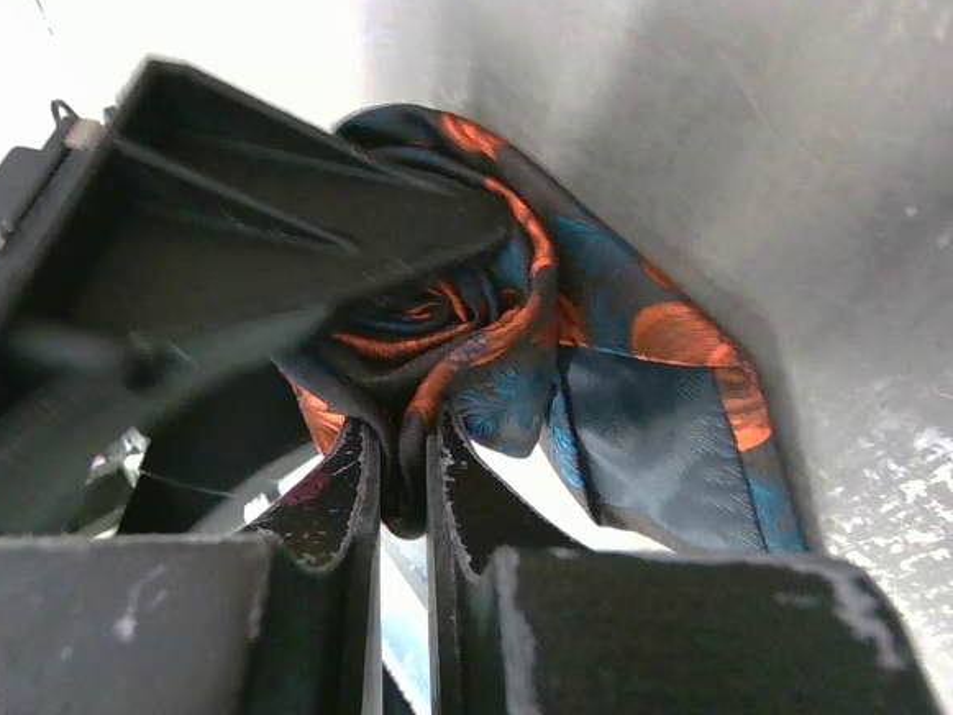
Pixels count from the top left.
The distance from the gripper fingertips to the fabric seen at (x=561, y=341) is what? (Unit: cm) A rough figure will do. Leave out the unit. -> 4
